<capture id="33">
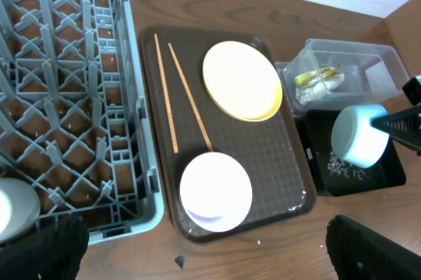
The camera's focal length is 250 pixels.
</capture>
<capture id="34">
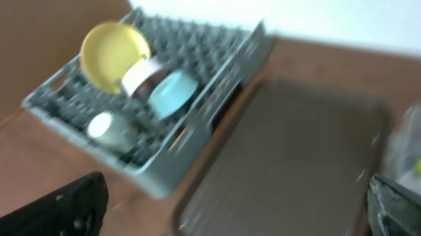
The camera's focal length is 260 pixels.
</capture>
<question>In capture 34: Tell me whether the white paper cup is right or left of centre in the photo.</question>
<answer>left</answer>
